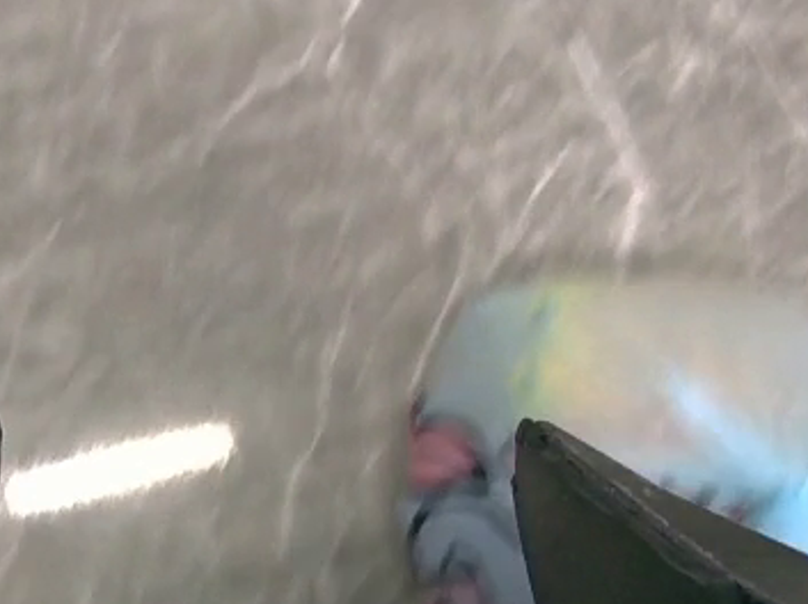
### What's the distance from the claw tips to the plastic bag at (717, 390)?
about 244 millimeters

